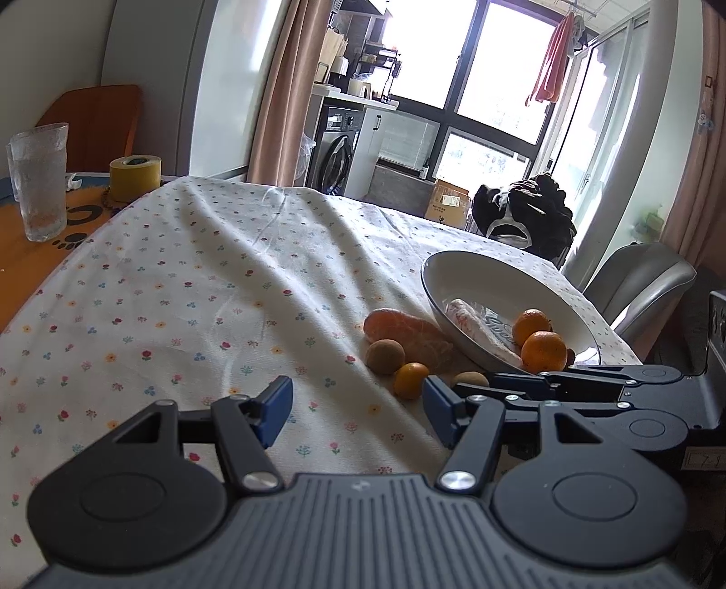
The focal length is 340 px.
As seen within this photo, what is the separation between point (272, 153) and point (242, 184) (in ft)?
2.47

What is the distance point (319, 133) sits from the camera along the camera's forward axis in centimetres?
151.0

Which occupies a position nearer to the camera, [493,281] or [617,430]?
[617,430]

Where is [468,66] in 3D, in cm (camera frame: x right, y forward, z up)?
(89.0, 214.1, 191.3)

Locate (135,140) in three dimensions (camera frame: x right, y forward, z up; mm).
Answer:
(-698, 795, 508)

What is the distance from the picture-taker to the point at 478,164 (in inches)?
101.35

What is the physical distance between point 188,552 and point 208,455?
0.430ft

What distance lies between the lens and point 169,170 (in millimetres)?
827

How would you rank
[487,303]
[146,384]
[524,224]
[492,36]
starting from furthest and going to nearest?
[492,36], [524,224], [487,303], [146,384]

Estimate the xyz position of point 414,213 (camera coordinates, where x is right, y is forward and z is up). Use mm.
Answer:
(469, 2774, 759)

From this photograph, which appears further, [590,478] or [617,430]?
[617,430]

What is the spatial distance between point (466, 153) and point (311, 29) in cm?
198.4

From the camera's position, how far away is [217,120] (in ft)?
2.77

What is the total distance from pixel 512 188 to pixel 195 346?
1.31 metres

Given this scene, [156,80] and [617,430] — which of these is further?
[156,80]

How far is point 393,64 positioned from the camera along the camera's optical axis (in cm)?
223.4

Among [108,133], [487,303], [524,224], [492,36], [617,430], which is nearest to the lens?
[617,430]

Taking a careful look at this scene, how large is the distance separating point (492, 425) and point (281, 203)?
44.5 centimetres

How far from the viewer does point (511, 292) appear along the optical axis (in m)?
0.37

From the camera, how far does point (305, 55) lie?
3.213ft

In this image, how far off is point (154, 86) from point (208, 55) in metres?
0.21

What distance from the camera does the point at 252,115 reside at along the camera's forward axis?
3.282 feet

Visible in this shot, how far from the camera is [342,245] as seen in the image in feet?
1.27
